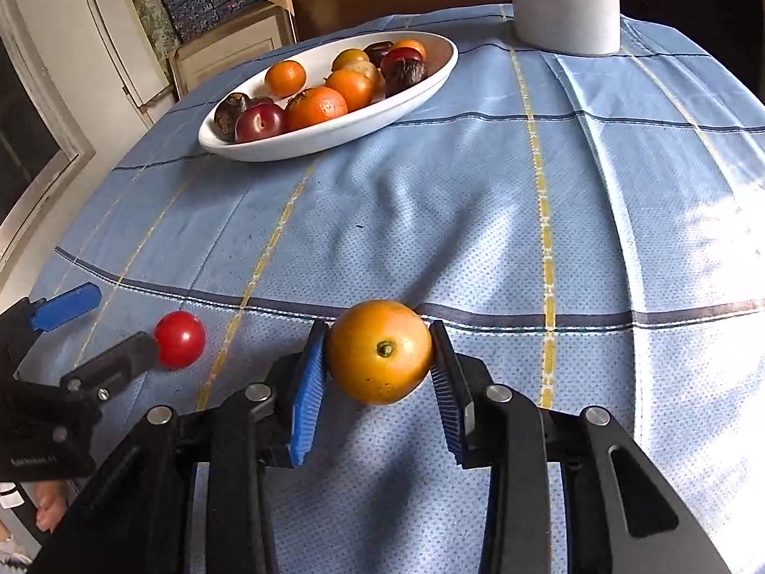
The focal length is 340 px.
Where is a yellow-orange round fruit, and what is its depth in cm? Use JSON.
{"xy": [381, 359], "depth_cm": 9.7}
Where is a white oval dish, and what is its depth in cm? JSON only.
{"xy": [323, 144], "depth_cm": 22.2}
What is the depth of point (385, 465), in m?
0.105
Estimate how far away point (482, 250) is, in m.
0.157
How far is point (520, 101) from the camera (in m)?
0.238
